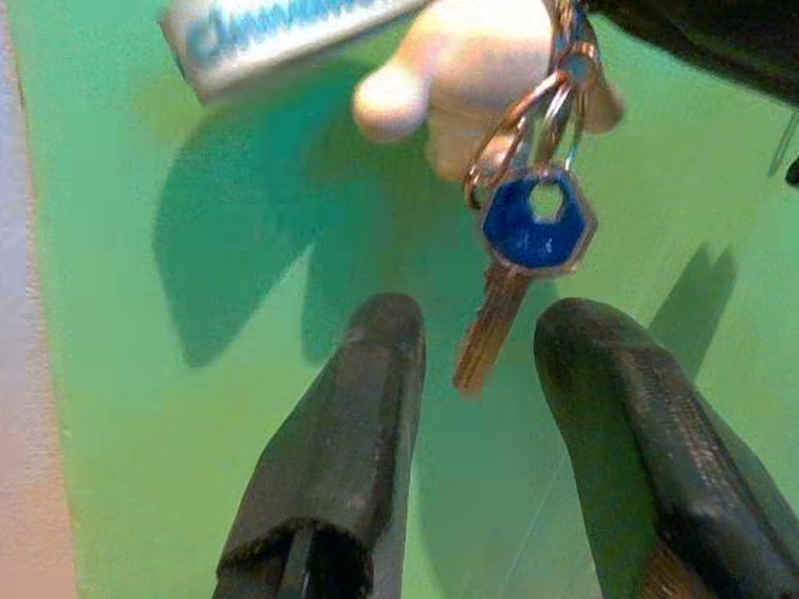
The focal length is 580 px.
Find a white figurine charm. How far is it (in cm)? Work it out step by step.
Pixel: (476, 50)
Opposite edges: (411, 30), (506, 107)
Size in the image = sqrt((506 - 411)^2 + (107 - 30)^2) = 122 px
Physical size ≈ 1.9 cm
Depth = focal length * physical size / size in the image = 580 * 1.9 / 122 = 9.0 cm
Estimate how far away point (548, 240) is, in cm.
8.9
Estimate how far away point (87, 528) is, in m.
0.16
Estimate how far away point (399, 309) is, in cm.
9.9
